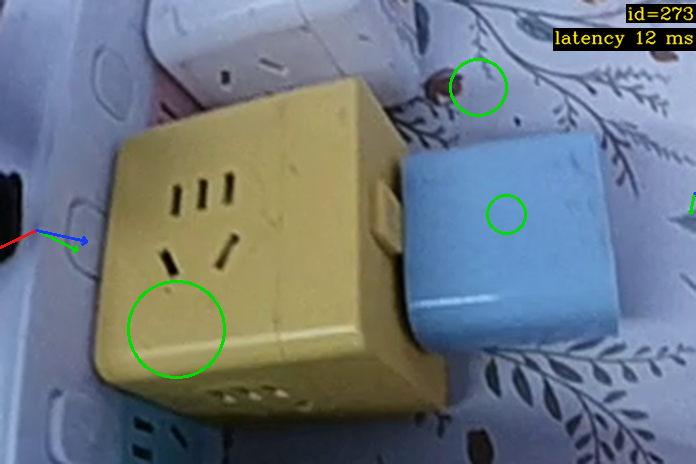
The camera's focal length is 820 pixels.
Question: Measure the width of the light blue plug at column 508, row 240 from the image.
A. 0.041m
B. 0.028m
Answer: A

